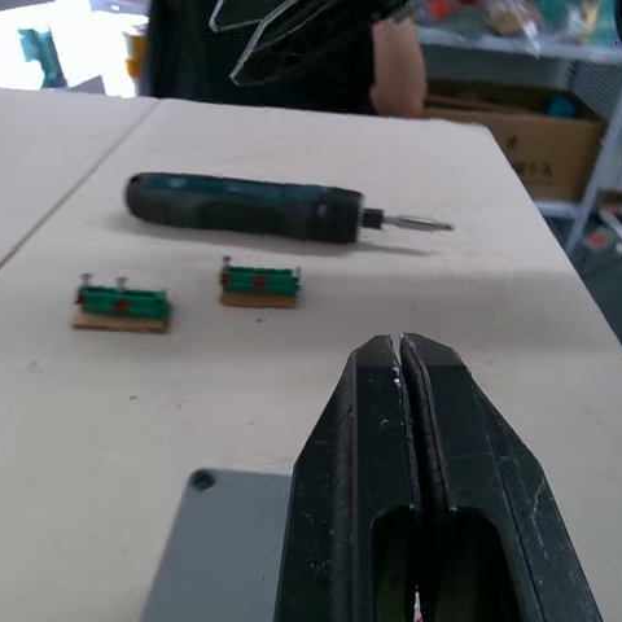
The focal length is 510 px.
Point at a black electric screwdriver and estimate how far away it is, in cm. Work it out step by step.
Location: (189, 201)
Endpoints: (126, 194), (451, 227)
Size in pixels = √((451 - 126)² + (227 - 194)²) = 327 px
Physical size ≈ 22.9 cm
Depth = focal length · physical size / size in pixels = 510 · 22.9 / 327 = 35.7 cm
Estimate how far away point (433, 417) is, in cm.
6.7
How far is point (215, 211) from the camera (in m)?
0.351
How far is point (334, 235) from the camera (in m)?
0.356
